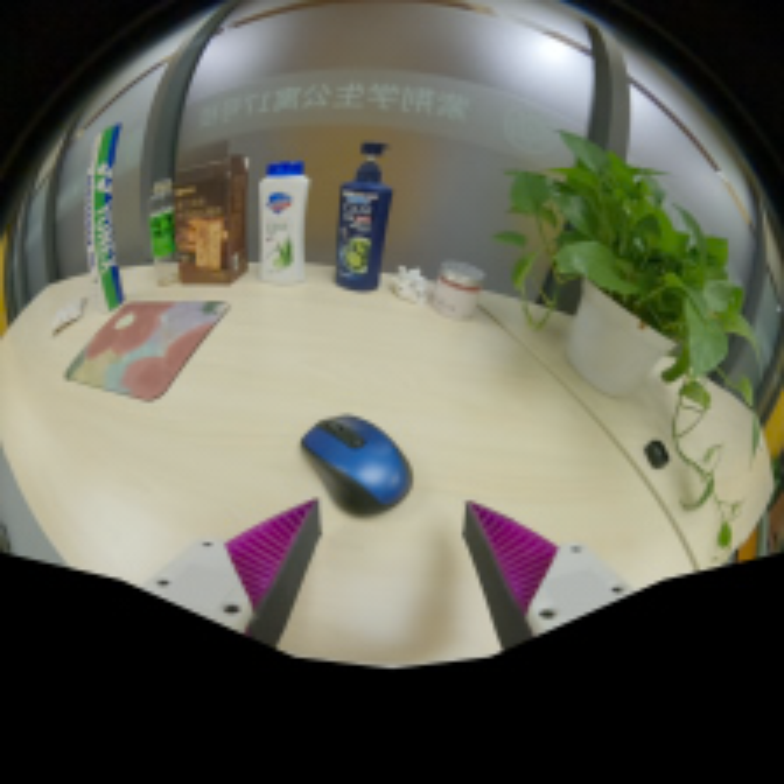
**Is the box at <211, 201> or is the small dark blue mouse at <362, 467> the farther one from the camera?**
The box.

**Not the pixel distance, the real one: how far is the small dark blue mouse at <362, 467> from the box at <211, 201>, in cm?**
44.9cm.

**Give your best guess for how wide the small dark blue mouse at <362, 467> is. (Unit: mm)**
52mm.

